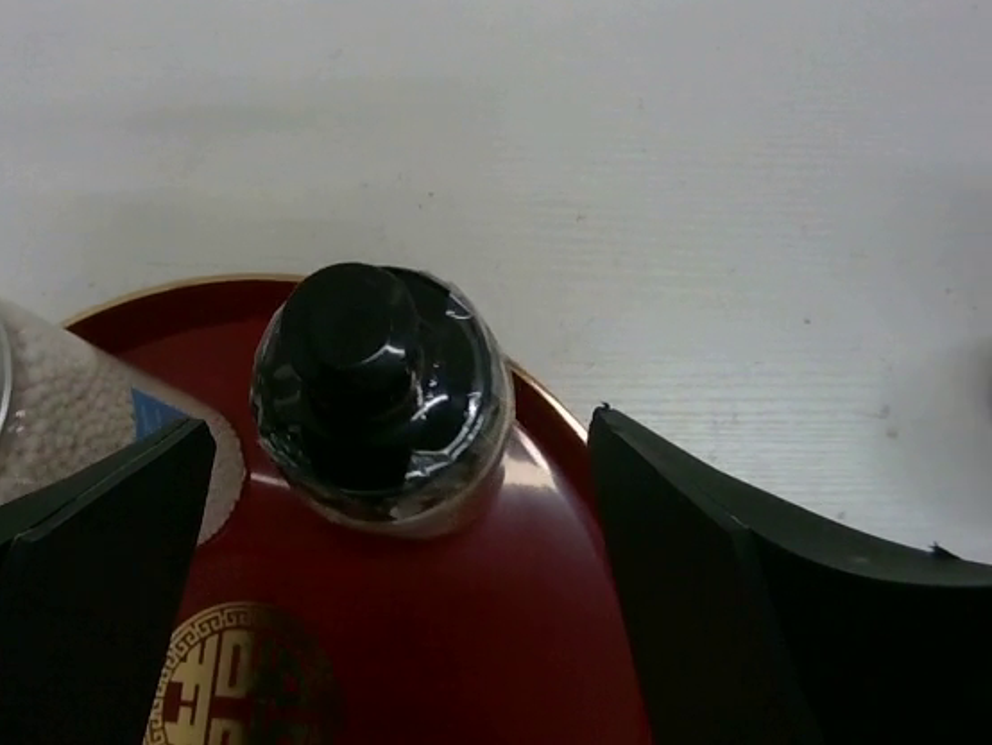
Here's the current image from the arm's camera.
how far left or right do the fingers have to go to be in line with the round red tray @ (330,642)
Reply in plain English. Probably 2.7 cm to the left.
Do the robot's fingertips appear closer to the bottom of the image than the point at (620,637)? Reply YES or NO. NO.
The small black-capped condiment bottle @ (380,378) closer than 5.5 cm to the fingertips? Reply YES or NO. YES
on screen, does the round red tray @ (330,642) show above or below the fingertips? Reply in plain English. In the image, the round red tray @ (330,642) is below the fingertips.
